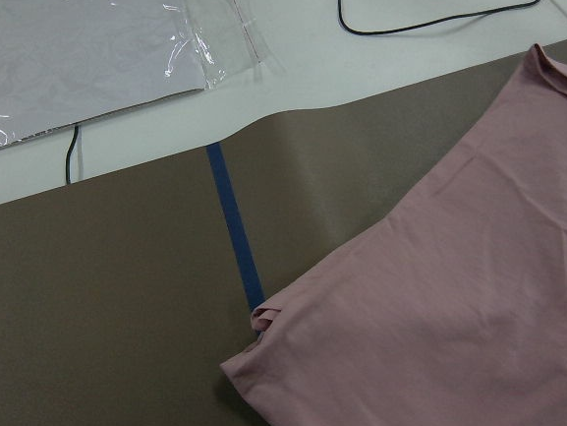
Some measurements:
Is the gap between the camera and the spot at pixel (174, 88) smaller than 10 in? no
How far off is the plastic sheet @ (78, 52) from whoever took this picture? Measured from the camera, the plastic sheet @ (78, 52) is 21.3 in away.
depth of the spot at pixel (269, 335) The distance from the camera to the spot at pixel (269, 335) is 10.1 in.
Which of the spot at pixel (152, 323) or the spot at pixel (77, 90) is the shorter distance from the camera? Between the spot at pixel (77, 90) and the spot at pixel (152, 323), the nearer to the camera turns out to be the spot at pixel (152, 323).
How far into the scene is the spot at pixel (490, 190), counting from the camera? The spot at pixel (490, 190) is at a depth of 11.5 in.
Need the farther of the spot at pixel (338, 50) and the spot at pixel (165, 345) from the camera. Comparing the spot at pixel (165, 345) and the spot at pixel (338, 50), the more distant object is the spot at pixel (338, 50).
